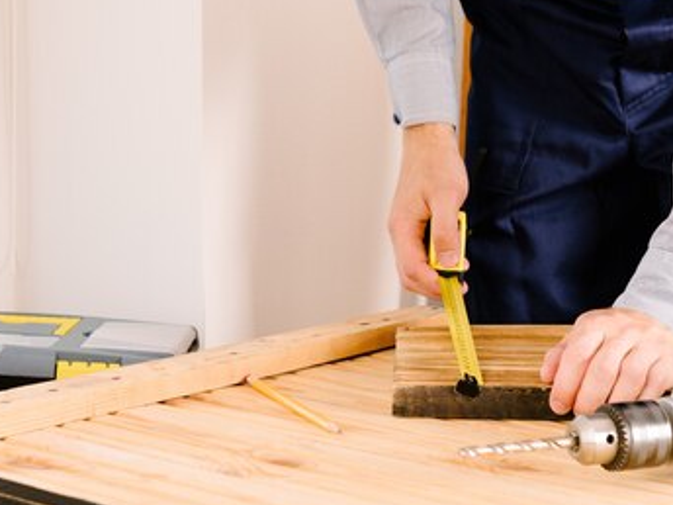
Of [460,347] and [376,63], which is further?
[376,63]

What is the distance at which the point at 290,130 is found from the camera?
164 cm

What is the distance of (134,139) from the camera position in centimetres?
152

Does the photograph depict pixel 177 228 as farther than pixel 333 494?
Yes

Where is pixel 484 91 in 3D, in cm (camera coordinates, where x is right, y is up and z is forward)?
(16, 17, 135)

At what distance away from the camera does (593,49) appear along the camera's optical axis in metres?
1.23

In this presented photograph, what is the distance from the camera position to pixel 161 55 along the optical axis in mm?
1482

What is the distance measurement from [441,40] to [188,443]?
0.57m

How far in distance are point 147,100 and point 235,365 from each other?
1.65 ft

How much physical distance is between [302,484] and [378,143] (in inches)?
42.6

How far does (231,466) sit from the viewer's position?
85 centimetres

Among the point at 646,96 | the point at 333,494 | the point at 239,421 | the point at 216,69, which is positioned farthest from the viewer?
the point at 216,69

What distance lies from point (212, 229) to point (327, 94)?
33cm

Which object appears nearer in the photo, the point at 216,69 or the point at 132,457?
the point at 132,457

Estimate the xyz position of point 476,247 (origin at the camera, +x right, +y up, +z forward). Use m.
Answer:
(0.15, 0.01, 1.36)

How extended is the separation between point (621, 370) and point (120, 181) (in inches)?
31.7

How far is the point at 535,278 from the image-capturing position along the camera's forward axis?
1.32 meters

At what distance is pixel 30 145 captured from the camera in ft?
5.35

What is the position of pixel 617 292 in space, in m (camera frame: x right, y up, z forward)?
(0.29, -0.04, 1.32)

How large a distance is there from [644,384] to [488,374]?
151mm

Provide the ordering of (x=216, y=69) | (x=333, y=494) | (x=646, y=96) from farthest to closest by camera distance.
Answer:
(x=216, y=69) > (x=646, y=96) > (x=333, y=494)

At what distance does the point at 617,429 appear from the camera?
2.61ft

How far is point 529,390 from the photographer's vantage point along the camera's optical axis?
38.7 inches
